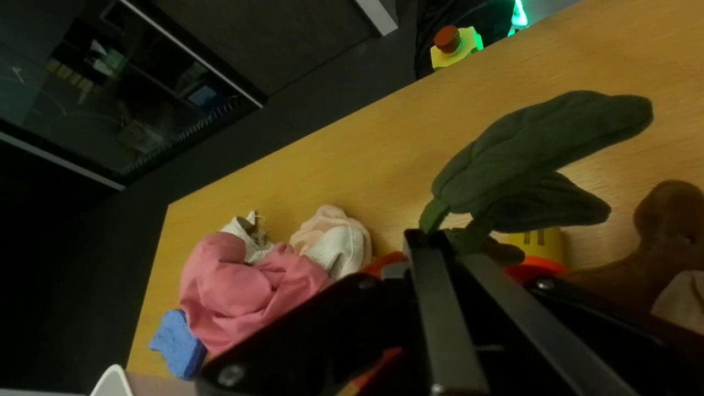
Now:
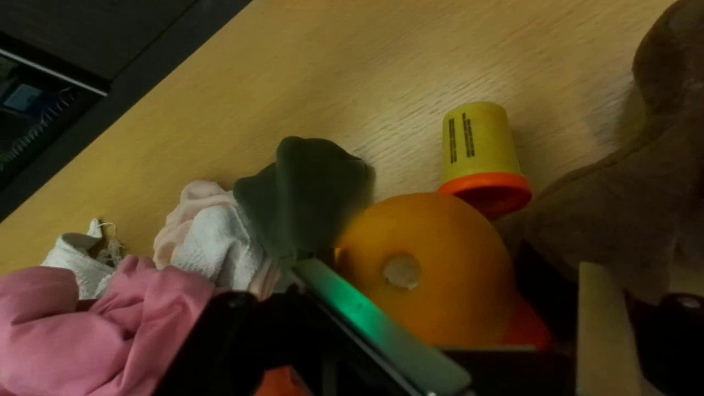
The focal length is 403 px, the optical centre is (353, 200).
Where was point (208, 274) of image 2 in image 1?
[324, 267]
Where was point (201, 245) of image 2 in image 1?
[324, 248]
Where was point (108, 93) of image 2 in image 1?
[263, 106]
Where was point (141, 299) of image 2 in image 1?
[284, 270]
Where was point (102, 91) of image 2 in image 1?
[260, 103]
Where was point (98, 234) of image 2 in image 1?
[252, 221]
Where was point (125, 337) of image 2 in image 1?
[272, 289]
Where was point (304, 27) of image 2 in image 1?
[432, 118]
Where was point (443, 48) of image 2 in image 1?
hidden
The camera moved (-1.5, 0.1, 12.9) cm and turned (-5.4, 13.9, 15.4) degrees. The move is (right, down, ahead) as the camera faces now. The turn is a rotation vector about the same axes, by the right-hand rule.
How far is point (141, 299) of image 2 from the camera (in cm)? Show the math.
Same point in image 1: (284, 270)
Lens distortion: small
With the camera's turn undone = (284, 270) rotated by (5.4, -13.9, -15.4) degrees = (198, 265)
Parallax in x = 198 - 141 = 57 px
Pixels from centre = 198 - 353 = -155 px
Depth = (focal length * move right - pixels from centre * move ahead) / parallax = (403 * (-1.5) - (-155) * 12.9) / 57 = (-604.5 - (-1999.5)) / 57 = 1395 / 57 = 24.5 cm
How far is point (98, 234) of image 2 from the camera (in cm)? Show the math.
Same point in image 1: (252, 221)
Lens distortion: small
With the camera's turn undone = (252, 221) rotated by (5.4, -13.9, -15.4) degrees = (146, 226)
Parallax in x = 146 - 98 = 48 px
Pixels from centre = 146 - 353 = -207 px
Depth = (focal length * move right - pixels from centre * move ahead) / parallax = (403 * (-1.5) - (-207) * 12.9) / 48 = (-604.5 - (-2670.3)) / 48 = 2065.8 / 48 = 43.0 cm
